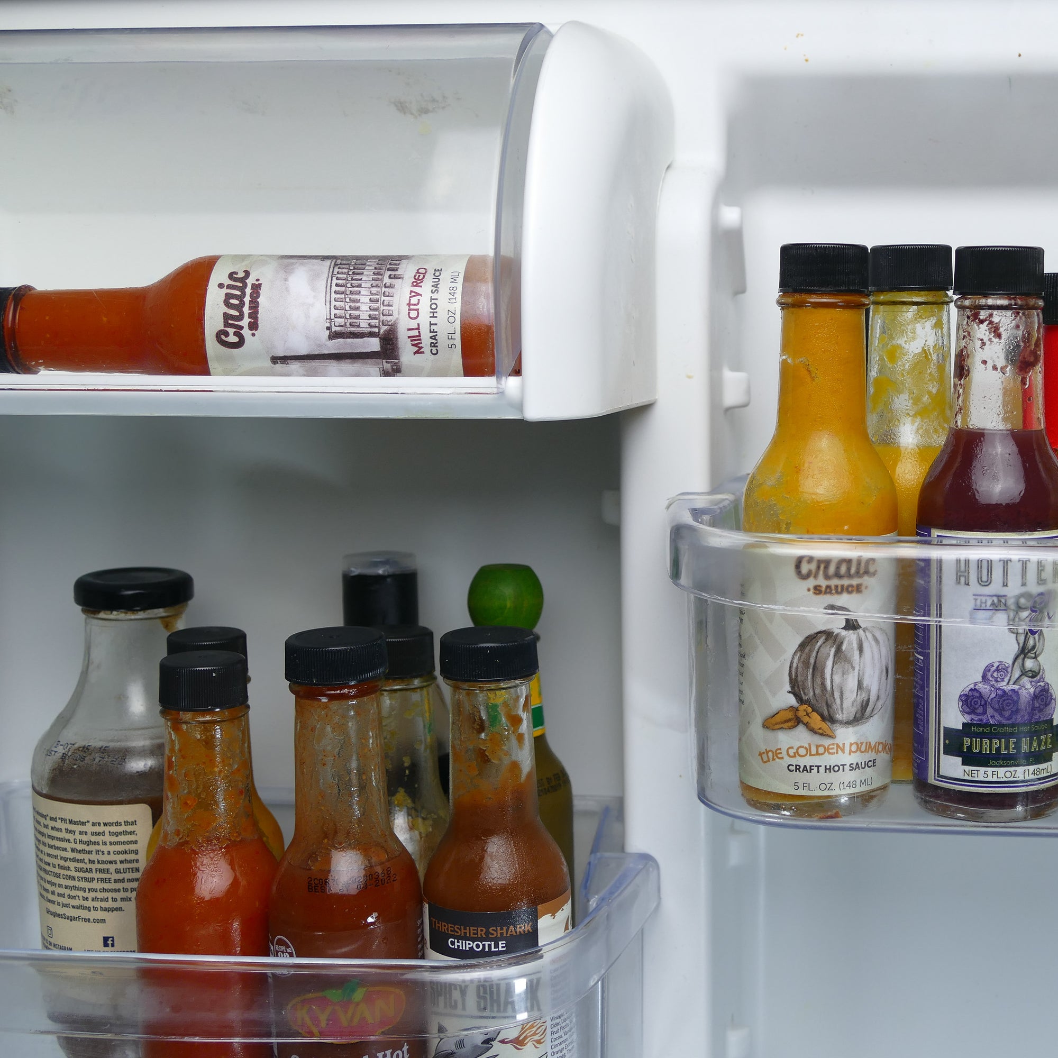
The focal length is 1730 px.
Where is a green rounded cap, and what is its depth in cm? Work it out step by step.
Location: (505, 595)
Edge pixels: (466, 593), (543, 598)
Size in the image = √((543 - 466)² + (598 - 593)²) = 77 px
Actual size ≈ 2.7 cm
Depth = focal length × actual size / size in the image = 1730 × 2.7 / 77 = 60.7 cm
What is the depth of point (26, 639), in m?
0.709
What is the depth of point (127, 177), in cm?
61.0
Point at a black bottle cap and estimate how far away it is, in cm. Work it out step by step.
Location: (133, 588)
Edge pixels: (73, 591), (193, 586)
Size in the image = √((193 - 73)² + (591 - 586)²) = 120 px
Actual size ≈ 4.2 cm
Depth = focal length × actual size / size in the image = 1730 × 4.2 / 120 = 60.5 cm
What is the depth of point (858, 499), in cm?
53.1
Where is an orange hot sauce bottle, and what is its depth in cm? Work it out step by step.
Location: (493, 838)
Edge pixels: (490, 625), (502, 1057)
Size in the image = √((502 - 490)² + (1057 - 625)²) = 432 px
Actual size ≈ 13.3 cm
Depth = focal length × actual size / size in the image = 1730 × 13.3 / 432 = 53.3 cm
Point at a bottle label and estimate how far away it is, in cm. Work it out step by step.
Location: (335, 316)
Edge pixels: (204, 316), (460, 314)
Size in the image = √((460 - 204)² + (316 - 314)²) = 256 px
Actual size ≈ 7.9 cm
Depth = focal length × actual size / size in the image = 1730 × 7.9 / 256 = 53.4 cm
